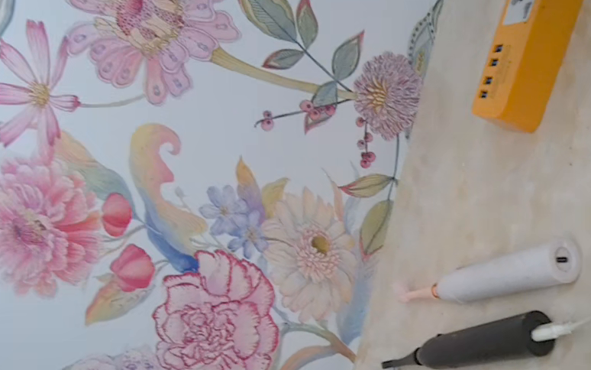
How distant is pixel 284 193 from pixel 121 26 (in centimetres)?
21.3

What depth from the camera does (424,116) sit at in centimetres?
55.0

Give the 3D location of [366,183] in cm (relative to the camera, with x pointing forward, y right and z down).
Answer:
(60.0, 8.6, 0.0)

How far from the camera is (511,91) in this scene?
0.331 m

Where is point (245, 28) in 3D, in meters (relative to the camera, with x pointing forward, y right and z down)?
(0.585, -0.044, -0.148)

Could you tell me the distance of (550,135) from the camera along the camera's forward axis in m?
0.319

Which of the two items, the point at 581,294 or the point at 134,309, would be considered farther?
the point at 134,309

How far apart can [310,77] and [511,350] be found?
393mm

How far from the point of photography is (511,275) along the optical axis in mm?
289

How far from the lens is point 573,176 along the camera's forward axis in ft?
0.940

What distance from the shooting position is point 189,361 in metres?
0.561

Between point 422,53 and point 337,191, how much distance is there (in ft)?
0.609

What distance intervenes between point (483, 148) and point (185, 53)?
321 millimetres

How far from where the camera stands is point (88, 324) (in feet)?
1.797

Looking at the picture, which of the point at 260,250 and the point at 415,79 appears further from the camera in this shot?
the point at 415,79

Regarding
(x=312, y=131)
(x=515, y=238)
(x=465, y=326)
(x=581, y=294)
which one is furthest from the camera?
(x=312, y=131)

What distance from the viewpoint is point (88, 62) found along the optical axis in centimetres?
55.9

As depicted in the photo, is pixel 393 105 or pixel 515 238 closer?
pixel 515 238

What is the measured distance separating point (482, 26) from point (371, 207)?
0.222m

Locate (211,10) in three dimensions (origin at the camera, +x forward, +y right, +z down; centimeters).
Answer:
(58.0, -7.6, -16.2)

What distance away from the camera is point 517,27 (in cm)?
34.6

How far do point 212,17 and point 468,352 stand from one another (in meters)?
0.418

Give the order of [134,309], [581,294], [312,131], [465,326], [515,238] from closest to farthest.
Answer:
1. [581,294]
2. [515,238]
3. [465,326]
4. [134,309]
5. [312,131]
